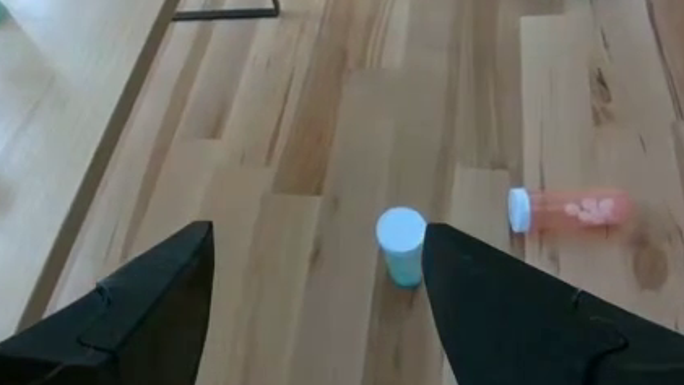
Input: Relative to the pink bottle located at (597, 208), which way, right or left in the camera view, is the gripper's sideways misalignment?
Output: left
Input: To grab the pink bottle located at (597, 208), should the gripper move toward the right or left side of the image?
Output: right
